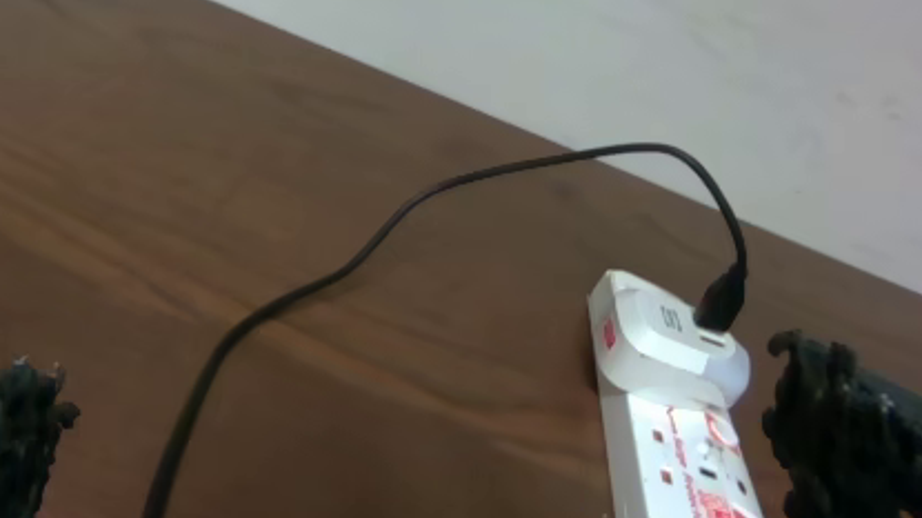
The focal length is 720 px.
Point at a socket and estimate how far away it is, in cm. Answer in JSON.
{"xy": [696, 487], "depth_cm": 29.7}
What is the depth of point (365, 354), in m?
0.333
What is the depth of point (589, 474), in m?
0.317
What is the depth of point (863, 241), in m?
0.619
